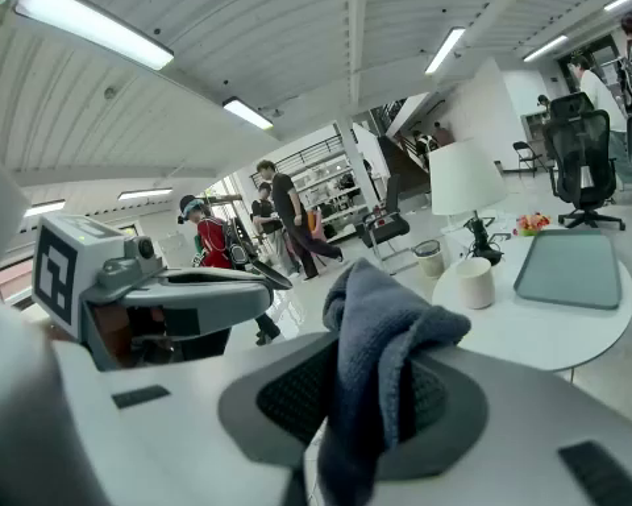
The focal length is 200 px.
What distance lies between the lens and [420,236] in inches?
103.71

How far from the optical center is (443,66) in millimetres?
2352

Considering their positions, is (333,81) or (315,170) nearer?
(333,81)

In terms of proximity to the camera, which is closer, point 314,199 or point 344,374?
point 344,374

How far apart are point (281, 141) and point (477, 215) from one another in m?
4.516

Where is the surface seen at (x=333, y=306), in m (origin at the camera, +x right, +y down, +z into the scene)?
(0.010, 0.032, 0.117)

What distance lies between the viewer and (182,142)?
106.44 inches

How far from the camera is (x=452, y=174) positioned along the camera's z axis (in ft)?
1.227

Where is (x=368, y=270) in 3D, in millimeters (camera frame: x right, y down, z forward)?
(30, 11, 113)

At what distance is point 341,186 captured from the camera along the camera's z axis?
399.4 centimetres

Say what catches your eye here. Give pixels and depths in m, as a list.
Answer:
- cloth (381,320): 0.082 m

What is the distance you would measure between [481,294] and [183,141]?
3.870 meters

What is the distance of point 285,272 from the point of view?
3.576 m

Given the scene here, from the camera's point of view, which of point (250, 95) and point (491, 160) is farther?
point (250, 95)

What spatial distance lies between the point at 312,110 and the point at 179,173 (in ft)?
9.573

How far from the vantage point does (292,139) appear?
398.9 centimetres

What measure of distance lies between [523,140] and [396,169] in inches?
126.16

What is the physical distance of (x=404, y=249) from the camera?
7.744 ft
